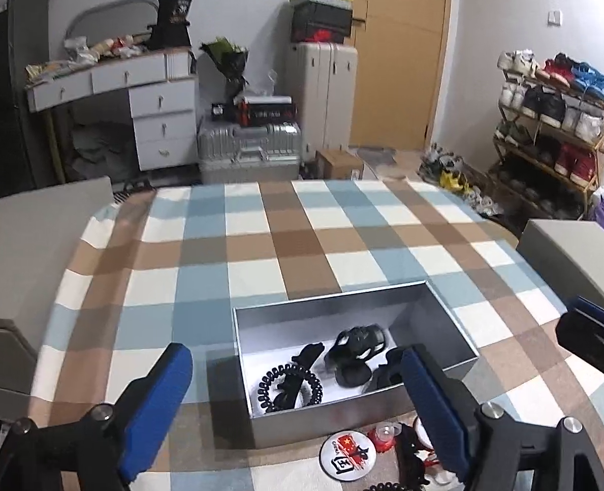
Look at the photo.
The distance between the lens and the spot at <232, 141> is 1.3 m.
Checking the spot at <545, 334> against the spot at <128, 433>, the farther from the camera turns out to be the spot at <545, 334>.
In camera coordinates, the spot at <232, 5> has a depth of 1.5 m.
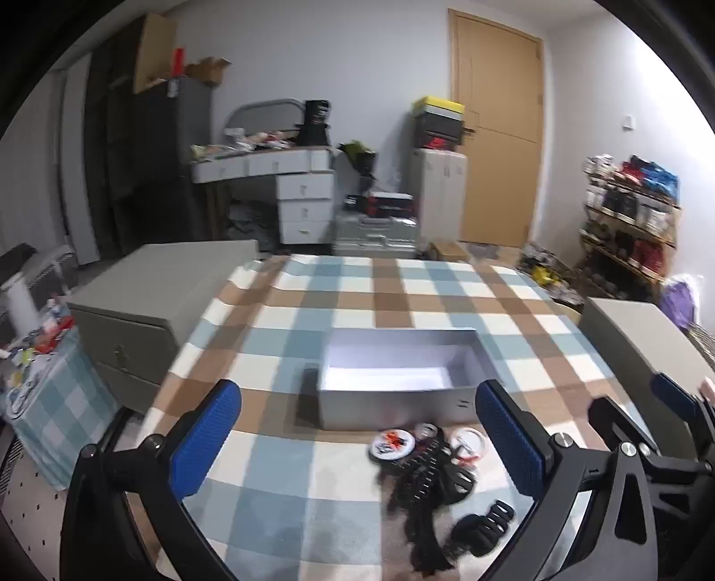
The distance between the lens and the spot at <456, 389> is 0.2 m.
Checking the spot at <322, 85> against the spot at <294, 528>, the farther from the camera turns out to be the spot at <322, 85>.
In camera coordinates, the spot at <479, 503> has a depth of 0.2 m.
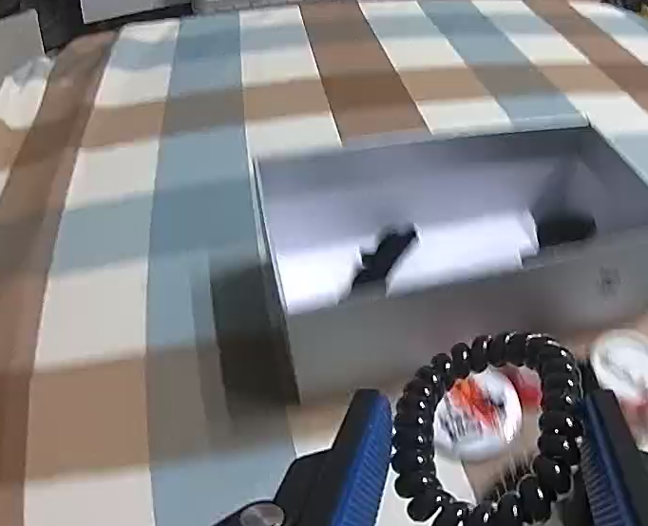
The distance between the lens and the spot at <645, 442> is 0.2 m.
Checking the spot at <366, 505> against the spot at <543, 280>, the farther from the camera turns out to be the spot at <543, 280>.
In camera coordinates, the spot at <290, 450> has a depth of 0.2 m.
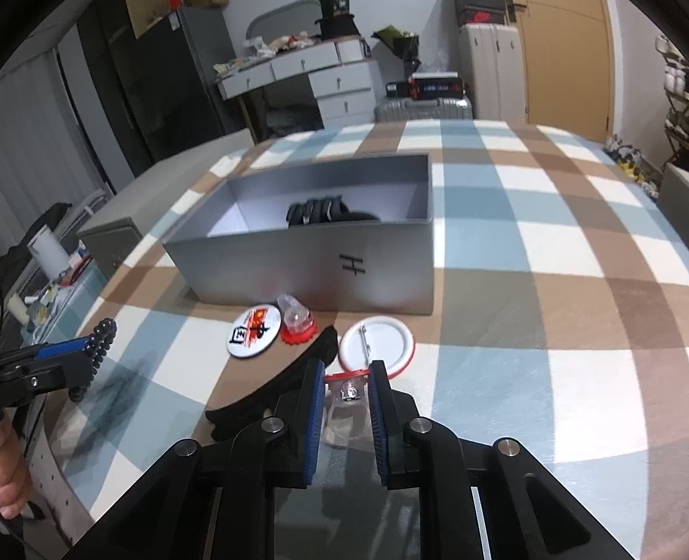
The distance between the lens and the spot at <326, 117> is 1.5 m.
Checking the spot at <578, 224> against the spot at <344, 72>, the farther from the camera turns out to be the spot at <344, 72>.
In camera coordinates, the spot at <471, 275> has a depth of 0.2 m.
